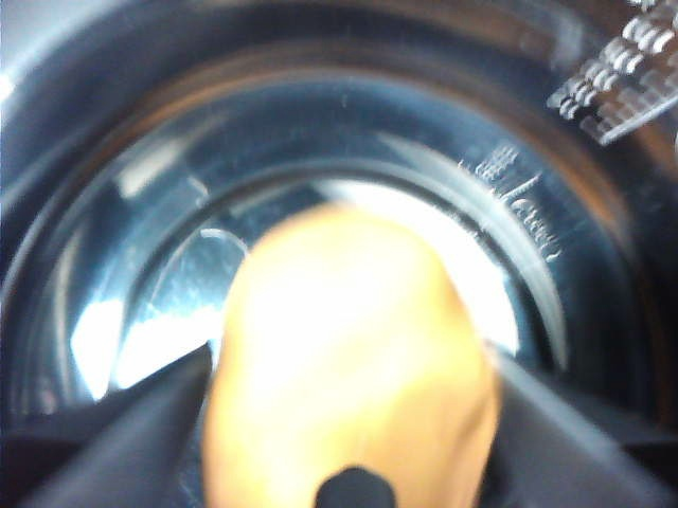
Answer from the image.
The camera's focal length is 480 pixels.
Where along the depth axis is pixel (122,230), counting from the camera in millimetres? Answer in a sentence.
The distance between the lens and pixel (122,230) is 155 mm.
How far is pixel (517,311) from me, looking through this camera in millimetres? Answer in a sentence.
In camera coordinates, pixel (517,311) has a depth of 158 mm.
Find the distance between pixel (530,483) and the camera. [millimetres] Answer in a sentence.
Judging by eye, pixel (530,483) is 109 mm from the camera.
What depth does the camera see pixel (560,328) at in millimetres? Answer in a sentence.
The z-distance from the camera to pixel (560,328) is 150 mm.
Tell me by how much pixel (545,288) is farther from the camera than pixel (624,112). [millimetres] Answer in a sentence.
Depth-wise, pixel (545,288) exceeds pixel (624,112) by 40 mm.
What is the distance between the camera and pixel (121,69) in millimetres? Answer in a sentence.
Pixel (121,69) lies at roughly 124 mm from the camera.
